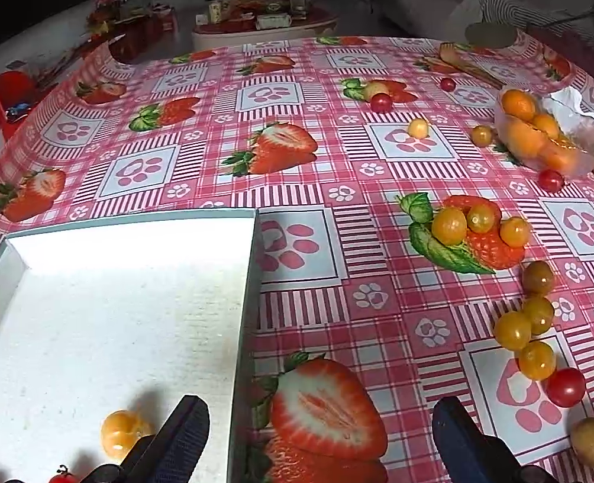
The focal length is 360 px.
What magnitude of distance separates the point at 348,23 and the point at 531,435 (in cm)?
331.9

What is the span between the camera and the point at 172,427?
8.8 cm

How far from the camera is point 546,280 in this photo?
183 millimetres

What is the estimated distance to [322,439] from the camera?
14.8 cm

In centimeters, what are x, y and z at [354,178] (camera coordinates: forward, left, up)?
(28.0, -4.4, 5.0)

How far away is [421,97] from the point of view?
392 mm

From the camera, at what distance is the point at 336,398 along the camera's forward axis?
0.162 m

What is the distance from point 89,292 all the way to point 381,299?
186 mm

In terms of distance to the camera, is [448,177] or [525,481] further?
[448,177]

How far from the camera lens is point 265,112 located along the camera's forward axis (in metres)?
0.367

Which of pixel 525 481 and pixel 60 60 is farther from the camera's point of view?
pixel 60 60

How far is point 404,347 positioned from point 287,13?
5.856ft

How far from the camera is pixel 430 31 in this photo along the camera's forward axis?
65.90 inches

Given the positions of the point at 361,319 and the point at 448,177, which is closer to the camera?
the point at 361,319

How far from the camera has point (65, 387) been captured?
0.165 m

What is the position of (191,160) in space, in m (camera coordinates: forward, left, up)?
(0.315, 0.094, 0.075)

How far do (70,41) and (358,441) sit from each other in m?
3.442
